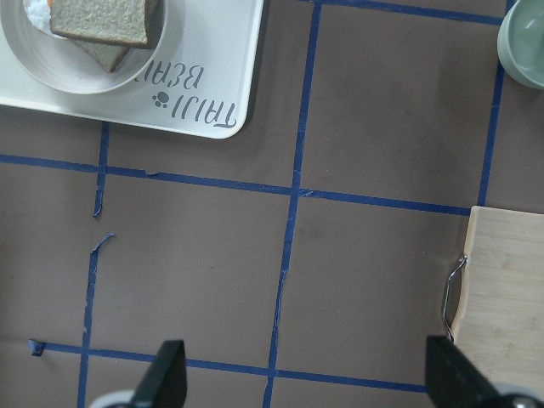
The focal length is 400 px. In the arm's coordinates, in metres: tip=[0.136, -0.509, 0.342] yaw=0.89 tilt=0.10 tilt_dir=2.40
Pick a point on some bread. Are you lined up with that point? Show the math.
Bread: at (104, 21)
Spot straight below the gripper: (283, 246)
Error right in the image ≈ -0.195 m
Error up in the image ≈ 0.264 m
Image right, in the arm's axes = (cos(yaw), sin(yaw)) = (cos(0.89), sin(0.89)) = (0.629, 0.777)
Image up, in the arm's axes = (-sin(yaw), cos(yaw)) = (-0.777, 0.629)
Move = error right × image right + error up × image up = -0.195 × (0.629, 0.777) + 0.264 × (-0.777, 0.629) = (-0.328, 0.015) m
Goal = tip + move = (0.136, -0.509) + (-0.328, 0.015) = (-0.192, -0.494) m
Length of the move = √((-0.328)² + 0.015²) = 0.328 m
Lined up (within 0.02 m)? 0.328 ≥ 0.02, so no
